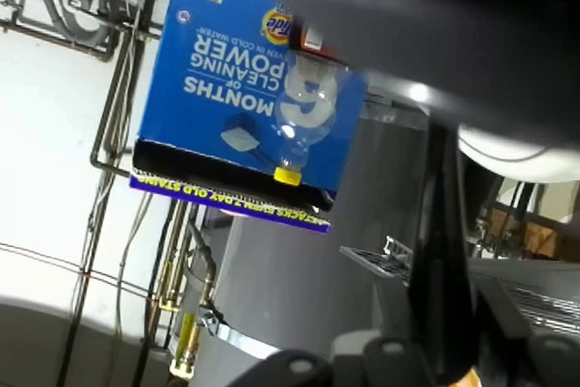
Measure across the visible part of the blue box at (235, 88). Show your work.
Physical size ≈ 28.8 cm
Edge pixels: (154, 68), (357, 119)
Size in pixels = √((357 − 154)² + (119 − 68)²) = 209 px
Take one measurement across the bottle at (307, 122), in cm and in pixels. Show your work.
Physical size ≈ 8.1 cm
Edge pixels: (275, 113), (330, 129)
Size in pixels = √((330 − 275)² + (129 − 113)²) = 57 px
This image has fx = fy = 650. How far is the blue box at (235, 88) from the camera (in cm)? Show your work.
Distance = focal length × physical size / size in pixels = 650 × 28.8 / 209 = 89.6 cm
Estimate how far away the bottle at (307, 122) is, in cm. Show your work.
Distance = focal length × physical size / size in pixels = 650 × 8.1 / 57 = 92.4 cm
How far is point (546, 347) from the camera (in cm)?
12.8
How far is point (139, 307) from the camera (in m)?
2.467
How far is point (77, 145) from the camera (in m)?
2.366
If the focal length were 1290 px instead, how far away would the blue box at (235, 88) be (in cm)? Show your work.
Distance = focal length × physical size / size in pixels = 1290 × 28.8 / 209 = 177.8 cm
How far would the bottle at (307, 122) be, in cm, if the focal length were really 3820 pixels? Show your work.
Distance = focal length × physical size / size in pixels = 3820 × 8.1 / 57 = 542.8 cm
